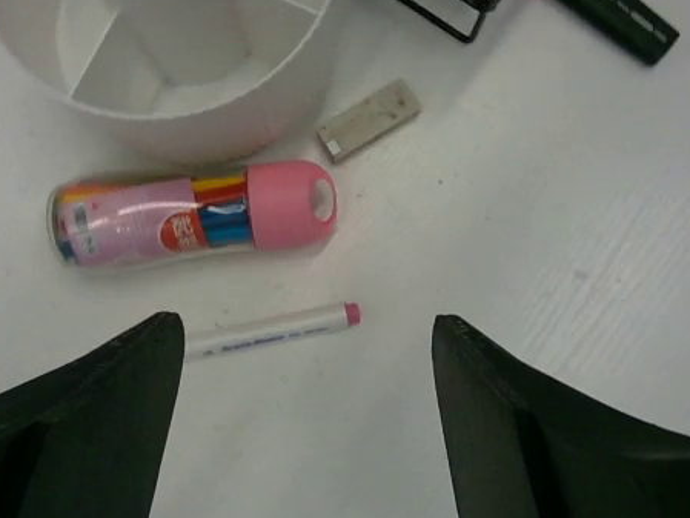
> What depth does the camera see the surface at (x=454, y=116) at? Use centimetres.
32.6
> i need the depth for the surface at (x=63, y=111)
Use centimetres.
32.3
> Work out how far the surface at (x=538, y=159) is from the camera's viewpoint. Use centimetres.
32.3
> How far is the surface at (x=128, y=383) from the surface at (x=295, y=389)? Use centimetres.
20.0
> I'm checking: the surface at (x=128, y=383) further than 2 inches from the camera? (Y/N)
Y.
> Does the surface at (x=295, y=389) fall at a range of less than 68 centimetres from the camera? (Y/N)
Y.
